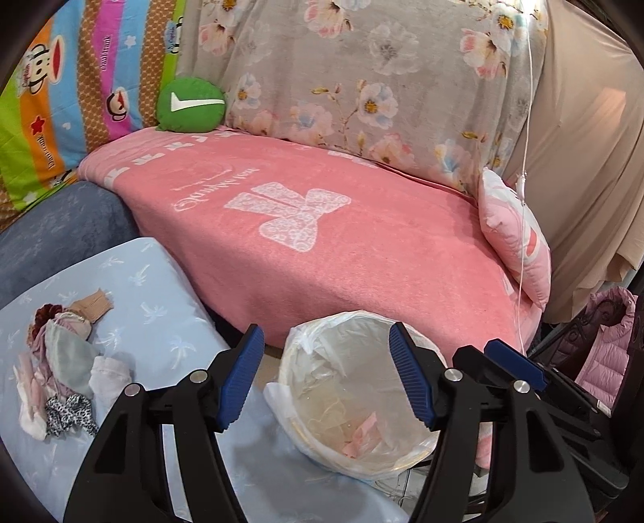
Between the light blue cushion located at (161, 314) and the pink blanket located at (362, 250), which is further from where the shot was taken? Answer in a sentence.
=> The pink blanket sits farther back.
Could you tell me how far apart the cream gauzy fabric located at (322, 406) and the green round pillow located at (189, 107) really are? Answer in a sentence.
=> That's roughly 48.8 inches.
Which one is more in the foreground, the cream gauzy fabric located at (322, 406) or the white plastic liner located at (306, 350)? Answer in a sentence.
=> The white plastic liner sits closer.
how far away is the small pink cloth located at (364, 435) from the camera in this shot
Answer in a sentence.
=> I'd estimate 15.7 inches.
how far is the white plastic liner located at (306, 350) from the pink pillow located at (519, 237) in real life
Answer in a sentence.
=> It comes to 23.1 inches.
